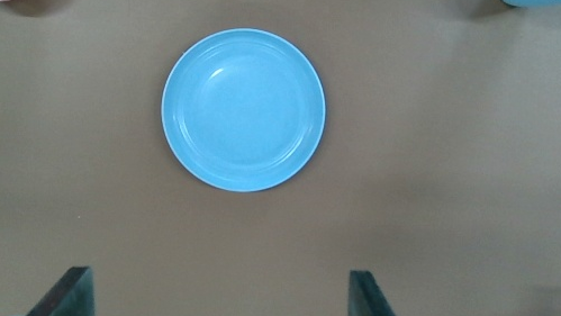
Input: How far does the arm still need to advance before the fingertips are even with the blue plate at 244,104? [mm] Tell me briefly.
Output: 394mm forward.
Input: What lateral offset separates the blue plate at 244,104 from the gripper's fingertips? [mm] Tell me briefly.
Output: Looks like 3mm right.
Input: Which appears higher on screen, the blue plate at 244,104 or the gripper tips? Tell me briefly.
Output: The blue plate at 244,104 is higher in the camera image.
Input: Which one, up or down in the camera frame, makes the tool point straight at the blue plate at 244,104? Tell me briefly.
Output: Go up.
